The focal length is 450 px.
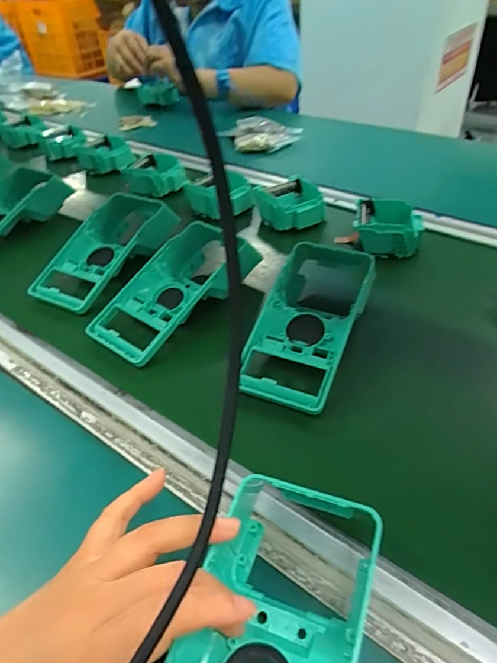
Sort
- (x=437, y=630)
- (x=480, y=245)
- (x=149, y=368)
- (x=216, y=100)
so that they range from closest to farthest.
1. (x=437, y=630)
2. (x=149, y=368)
3. (x=480, y=245)
4. (x=216, y=100)

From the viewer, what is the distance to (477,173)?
0.81 metres

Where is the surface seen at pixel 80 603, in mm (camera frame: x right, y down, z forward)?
(-73, 118, 198)

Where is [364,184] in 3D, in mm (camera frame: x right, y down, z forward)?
(212, -267, 827)

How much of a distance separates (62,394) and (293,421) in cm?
19.7

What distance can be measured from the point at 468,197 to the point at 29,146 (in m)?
0.83

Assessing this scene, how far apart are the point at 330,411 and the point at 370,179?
594 mm

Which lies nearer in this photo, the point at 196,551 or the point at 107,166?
the point at 196,551

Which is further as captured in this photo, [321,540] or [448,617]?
[321,540]

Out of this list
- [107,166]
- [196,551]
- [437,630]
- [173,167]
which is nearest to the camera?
[196,551]

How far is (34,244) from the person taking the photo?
23.83 inches

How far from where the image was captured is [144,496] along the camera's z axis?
260 mm

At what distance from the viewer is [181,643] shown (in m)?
0.21

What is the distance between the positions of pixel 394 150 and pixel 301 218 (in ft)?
1.27

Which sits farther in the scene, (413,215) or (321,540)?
(413,215)

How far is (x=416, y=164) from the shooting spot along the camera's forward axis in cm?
84.0

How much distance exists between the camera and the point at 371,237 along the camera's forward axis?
0.52m

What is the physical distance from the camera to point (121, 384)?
1.330 ft

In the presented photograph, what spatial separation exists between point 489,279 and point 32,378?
1.552 feet

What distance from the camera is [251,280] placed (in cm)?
52.0

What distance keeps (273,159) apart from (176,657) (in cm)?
72.2

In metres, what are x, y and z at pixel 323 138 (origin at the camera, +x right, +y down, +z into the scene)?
(0.134, -0.345, 0.812)

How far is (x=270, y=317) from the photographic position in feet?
1.37
